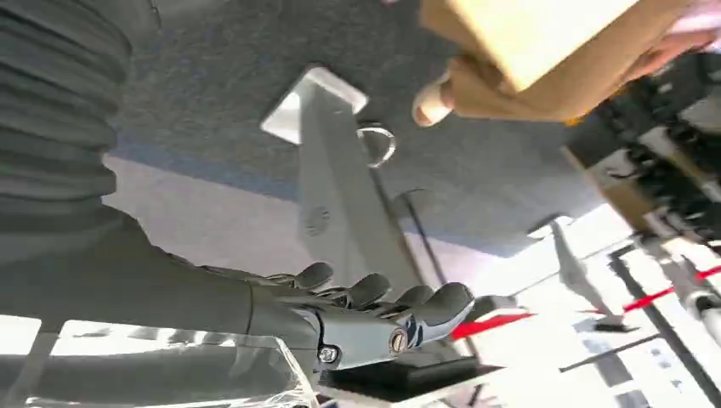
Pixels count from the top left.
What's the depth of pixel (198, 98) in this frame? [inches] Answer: 47.4in
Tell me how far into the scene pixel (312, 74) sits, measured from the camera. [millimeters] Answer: 1208mm
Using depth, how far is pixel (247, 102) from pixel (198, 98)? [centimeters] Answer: 15.6cm
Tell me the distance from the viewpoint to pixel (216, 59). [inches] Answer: 43.7in
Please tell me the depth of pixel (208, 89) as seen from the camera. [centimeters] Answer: 118.8cm
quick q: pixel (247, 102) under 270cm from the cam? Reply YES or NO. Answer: YES
